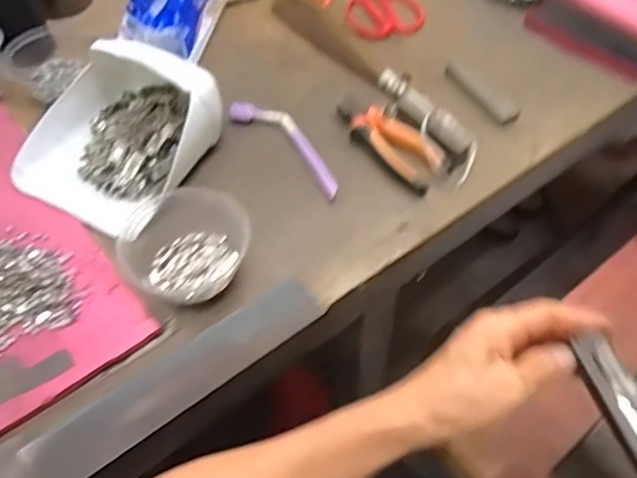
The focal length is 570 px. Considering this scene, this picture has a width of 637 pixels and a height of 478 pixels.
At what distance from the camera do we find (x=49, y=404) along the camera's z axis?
17.94 inches

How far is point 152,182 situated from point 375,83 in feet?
0.909

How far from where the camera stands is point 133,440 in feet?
1.427

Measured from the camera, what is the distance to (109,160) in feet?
1.881

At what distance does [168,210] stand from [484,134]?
340 millimetres

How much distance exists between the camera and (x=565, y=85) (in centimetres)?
65.6

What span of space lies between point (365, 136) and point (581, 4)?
0.396 metres

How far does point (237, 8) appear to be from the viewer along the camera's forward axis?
755mm

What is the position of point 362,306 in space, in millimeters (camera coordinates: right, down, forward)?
(43, 65, 548)

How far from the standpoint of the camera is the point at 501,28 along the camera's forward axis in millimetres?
722

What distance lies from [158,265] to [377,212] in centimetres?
21.1

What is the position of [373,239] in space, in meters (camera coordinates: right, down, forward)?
(0.054, 0.000, 0.544)

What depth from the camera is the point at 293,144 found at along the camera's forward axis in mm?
612

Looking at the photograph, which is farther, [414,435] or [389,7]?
[389,7]

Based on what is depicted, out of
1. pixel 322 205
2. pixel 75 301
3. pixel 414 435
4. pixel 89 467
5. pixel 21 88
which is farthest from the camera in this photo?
pixel 21 88

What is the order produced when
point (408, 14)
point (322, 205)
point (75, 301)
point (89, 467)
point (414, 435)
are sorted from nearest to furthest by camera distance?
point (414, 435), point (89, 467), point (75, 301), point (322, 205), point (408, 14)

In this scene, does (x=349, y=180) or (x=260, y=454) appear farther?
(x=349, y=180)

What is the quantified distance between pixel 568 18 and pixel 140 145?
56.2 cm

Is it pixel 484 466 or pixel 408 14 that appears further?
pixel 408 14

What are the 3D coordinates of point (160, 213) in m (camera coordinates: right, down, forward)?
(-0.146, -0.024, 0.546)

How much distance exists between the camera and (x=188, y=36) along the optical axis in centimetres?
67.8

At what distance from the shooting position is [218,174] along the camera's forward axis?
1.987 feet

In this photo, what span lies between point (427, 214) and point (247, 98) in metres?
0.248
